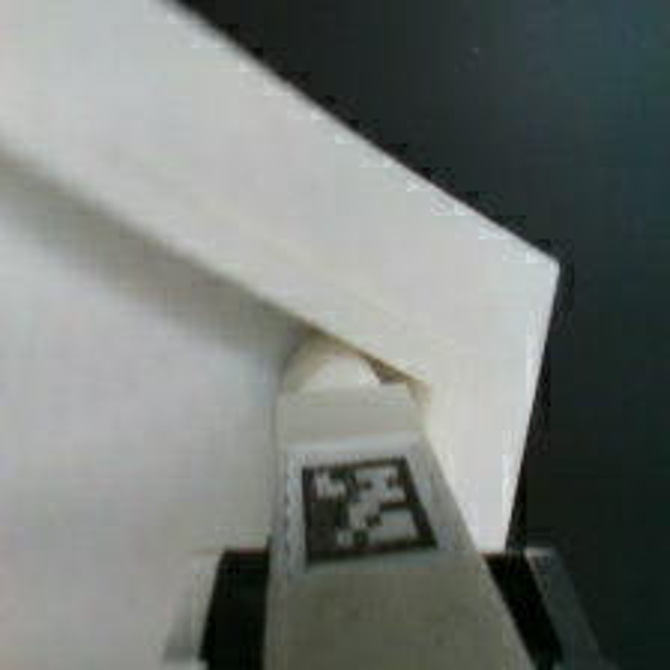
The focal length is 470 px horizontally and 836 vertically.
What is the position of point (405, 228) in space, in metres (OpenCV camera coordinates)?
(0.016, -0.014, 0.117)

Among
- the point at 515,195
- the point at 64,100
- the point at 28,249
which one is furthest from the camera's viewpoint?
the point at 515,195

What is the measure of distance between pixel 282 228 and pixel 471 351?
0.167 ft

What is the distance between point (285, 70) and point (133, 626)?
10.3 cm

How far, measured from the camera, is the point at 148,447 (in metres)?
0.138

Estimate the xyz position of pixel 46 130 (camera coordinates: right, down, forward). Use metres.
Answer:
(-0.065, -0.025, 0.105)

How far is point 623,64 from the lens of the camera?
15.0cm

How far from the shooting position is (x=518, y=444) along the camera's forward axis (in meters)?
0.125

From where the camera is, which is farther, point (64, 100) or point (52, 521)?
point (52, 521)

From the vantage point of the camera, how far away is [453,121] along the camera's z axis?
0.472 ft

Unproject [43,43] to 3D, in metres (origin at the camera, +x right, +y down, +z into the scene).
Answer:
(-0.065, -0.035, 0.103)

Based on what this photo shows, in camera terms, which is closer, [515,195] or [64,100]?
[64,100]

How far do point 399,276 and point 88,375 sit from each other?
88 mm

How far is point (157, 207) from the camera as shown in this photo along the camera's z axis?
10.9cm

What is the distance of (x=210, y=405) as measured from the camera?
13.9 centimetres

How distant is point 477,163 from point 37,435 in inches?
5.34

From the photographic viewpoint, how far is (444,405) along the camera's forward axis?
0.121m

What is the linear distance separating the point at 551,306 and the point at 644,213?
1.41 inches

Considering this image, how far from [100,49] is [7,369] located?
2.42 inches

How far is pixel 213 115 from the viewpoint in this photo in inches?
4.31

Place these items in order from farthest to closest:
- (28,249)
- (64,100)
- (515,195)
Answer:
(515,195) > (28,249) > (64,100)

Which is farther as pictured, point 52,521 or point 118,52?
point 52,521

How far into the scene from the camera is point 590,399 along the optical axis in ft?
0.520
